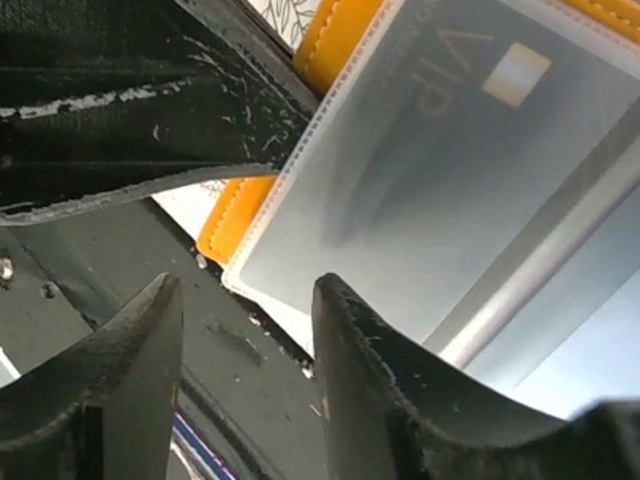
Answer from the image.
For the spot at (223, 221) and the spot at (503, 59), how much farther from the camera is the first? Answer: Just about 3.6 cm.
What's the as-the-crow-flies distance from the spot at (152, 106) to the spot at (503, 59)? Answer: About 6.8 cm.
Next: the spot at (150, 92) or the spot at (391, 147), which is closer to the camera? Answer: The closer one is the spot at (150, 92).
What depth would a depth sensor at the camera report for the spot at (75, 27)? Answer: Close to 11.4 cm.
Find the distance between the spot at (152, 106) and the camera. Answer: About 12.9 cm.
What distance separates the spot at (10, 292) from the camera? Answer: The depth is 28.1 cm.
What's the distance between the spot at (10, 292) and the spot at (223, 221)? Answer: Approximately 15.7 cm.
